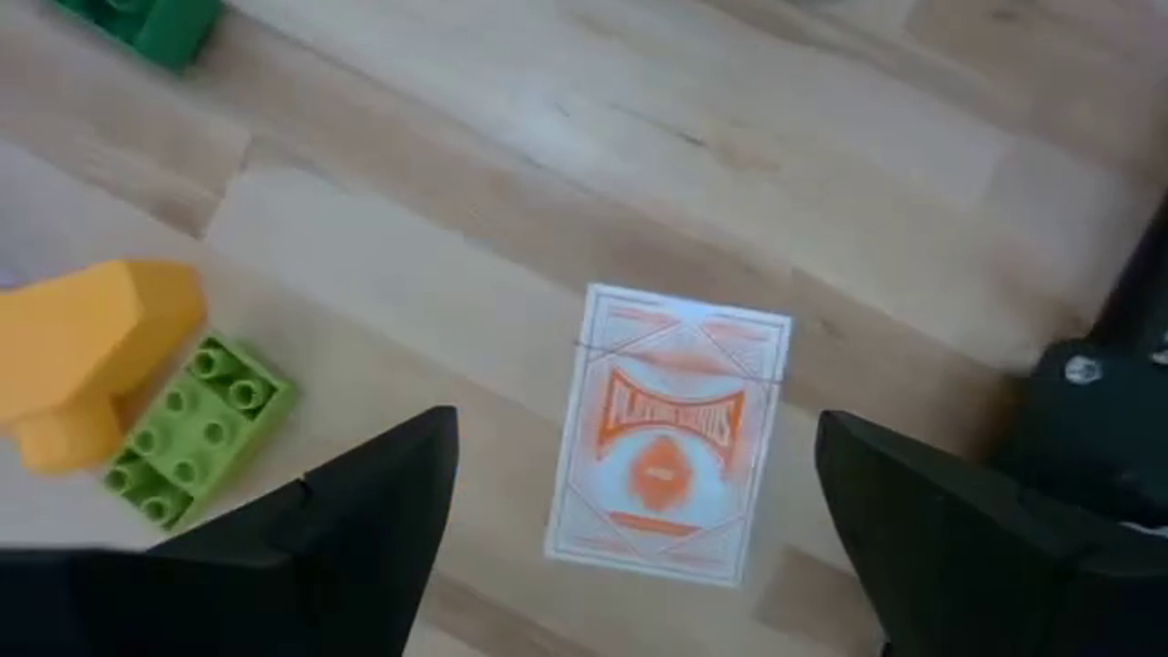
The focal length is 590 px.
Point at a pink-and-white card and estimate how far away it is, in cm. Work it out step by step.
Position in the image: (674, 429)
Edges: (643, 572), (691, 299)
Apparent span = √((691 − 643)² + (572 − 299)²) = 277 px
Physical span ≈ 9.8 cm
Distance = focal length × physical span / apparent span = 590 × 9.8 / 277 = 20.9 cm
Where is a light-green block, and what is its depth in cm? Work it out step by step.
Position in the image: (198, 435)
Edges: (141, 511), (258, 357)
Apparent span = √((258 − 141)² + (511 − 357)²) = 193 px
Physical span ≈ 6.3 cm
Distance = focal length × physical span / apparent span = 590 × 6.3 / 193 = 19.3 cm
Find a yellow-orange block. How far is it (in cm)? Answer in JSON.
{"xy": [92, 356], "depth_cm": 18.1}
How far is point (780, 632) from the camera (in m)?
0.212
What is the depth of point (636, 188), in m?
0.207
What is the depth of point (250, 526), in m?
0.063
